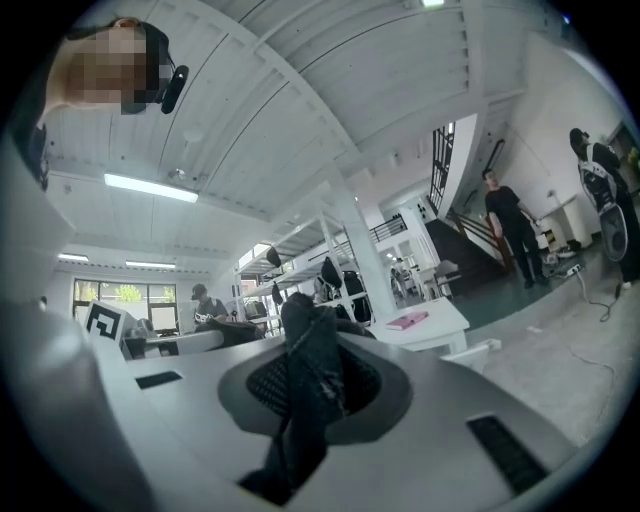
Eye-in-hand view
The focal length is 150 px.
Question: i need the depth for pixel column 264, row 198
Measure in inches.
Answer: 94.1 in

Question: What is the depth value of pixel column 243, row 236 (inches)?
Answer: 127.2 in

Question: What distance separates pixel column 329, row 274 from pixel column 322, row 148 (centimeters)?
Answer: 170.2 cm

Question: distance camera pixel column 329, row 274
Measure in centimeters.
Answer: 124.7 cm

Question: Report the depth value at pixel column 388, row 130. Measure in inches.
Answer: 62.4 in

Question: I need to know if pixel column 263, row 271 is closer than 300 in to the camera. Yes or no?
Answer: yes

